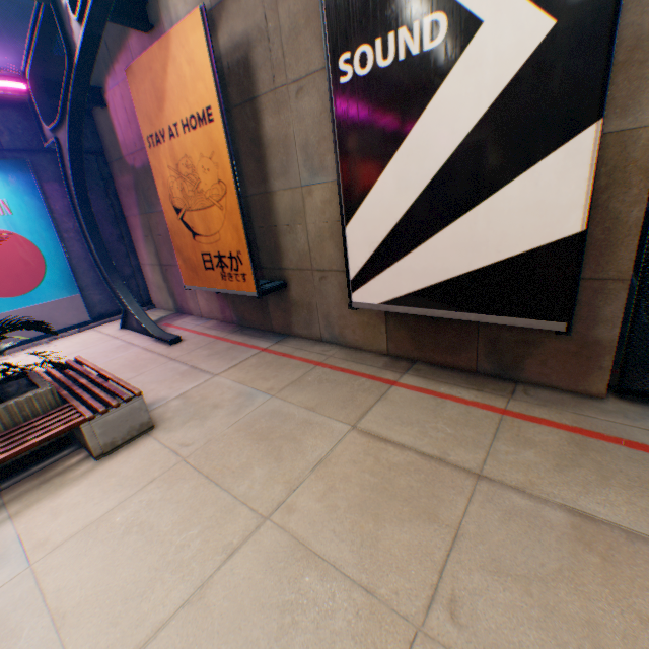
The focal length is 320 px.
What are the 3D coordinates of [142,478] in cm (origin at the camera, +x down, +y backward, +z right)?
(177, -374, -210)

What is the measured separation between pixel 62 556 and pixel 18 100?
10386 mm

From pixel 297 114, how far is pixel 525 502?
236 inches

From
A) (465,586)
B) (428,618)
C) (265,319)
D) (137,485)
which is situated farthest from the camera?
(265,319)

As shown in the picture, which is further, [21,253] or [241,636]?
[21,253]

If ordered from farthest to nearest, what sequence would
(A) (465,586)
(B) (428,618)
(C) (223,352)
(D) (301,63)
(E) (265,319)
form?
1. (E) (265,319)
2. (C) (223,352)
3. (D) (301,63)
4. (A) (465,586)
5. (B) (428,618)

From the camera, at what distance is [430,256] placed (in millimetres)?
3889

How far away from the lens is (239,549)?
2812 mm

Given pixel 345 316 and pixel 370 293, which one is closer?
pixel 370 293

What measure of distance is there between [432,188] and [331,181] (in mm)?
2210

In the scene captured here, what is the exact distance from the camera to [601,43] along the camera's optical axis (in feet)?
8.20

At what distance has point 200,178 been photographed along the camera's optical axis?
601cm

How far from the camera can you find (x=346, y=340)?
636 cm

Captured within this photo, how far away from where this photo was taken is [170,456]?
4.02 m

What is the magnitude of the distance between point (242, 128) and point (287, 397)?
501cm

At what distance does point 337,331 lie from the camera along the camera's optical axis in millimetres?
6422

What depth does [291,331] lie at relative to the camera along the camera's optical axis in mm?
7273

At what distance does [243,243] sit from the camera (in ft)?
19.4

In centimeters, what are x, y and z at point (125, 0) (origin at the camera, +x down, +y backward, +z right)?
(-622, -623, -382)

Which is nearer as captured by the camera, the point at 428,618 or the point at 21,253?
the point at 428,618

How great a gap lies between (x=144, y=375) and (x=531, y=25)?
23.7 feet

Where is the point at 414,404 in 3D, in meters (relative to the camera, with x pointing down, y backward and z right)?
(1.08, -4.42, 1.22)

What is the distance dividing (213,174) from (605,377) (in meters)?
6.58
